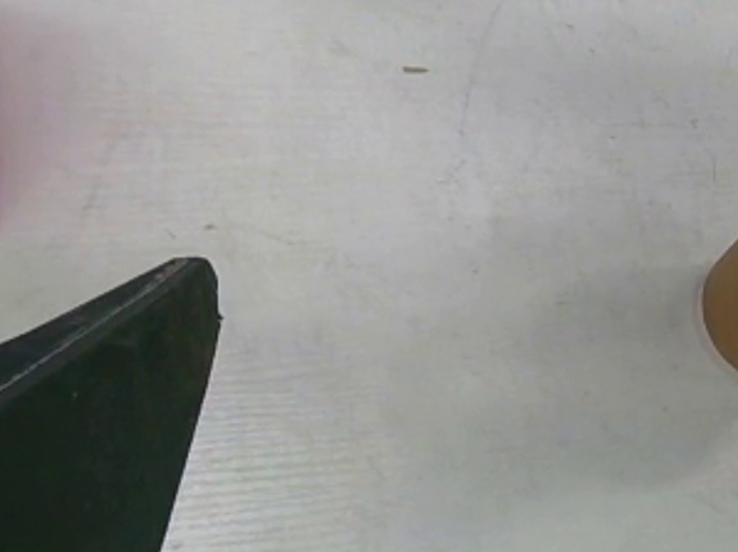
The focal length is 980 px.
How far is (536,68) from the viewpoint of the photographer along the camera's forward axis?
470 millimetres

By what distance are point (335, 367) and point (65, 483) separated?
293 mm

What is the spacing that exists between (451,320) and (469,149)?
0.083 meters

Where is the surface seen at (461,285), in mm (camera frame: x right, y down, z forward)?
(41, 4, 423)

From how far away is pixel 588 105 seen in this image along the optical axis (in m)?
0.468

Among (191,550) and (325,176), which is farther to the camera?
(325,176)

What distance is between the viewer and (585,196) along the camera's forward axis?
1.476 feet

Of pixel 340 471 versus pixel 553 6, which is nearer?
pixel 340 471

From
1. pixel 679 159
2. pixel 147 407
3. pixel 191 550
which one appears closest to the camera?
pixel 147 407

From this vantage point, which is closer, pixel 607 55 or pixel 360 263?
pixel 360 263

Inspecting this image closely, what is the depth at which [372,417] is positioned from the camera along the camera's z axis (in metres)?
0.397

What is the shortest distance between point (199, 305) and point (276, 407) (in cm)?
24.7

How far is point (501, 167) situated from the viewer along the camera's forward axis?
17.60 inches

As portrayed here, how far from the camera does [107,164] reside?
41.3 cm

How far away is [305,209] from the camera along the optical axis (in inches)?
16.62

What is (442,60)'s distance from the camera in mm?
461

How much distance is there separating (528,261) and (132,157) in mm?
174

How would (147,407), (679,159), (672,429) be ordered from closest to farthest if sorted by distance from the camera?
1. (147,407)
2. (672,429)
3. (679,159)

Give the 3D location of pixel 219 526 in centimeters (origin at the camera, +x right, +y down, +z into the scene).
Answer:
(-5.3, 9.0, 37.4)

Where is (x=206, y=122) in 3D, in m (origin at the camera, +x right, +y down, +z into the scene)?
(-0.069, -0.067, 0.428)

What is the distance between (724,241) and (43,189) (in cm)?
30.4

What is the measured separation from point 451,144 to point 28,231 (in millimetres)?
180

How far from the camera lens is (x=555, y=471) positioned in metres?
0.402
